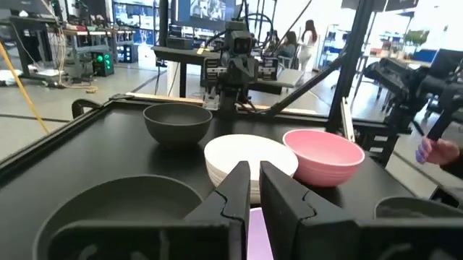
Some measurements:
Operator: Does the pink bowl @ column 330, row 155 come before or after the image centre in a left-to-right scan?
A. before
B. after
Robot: B
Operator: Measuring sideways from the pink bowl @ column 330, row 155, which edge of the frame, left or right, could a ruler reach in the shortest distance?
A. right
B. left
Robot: A
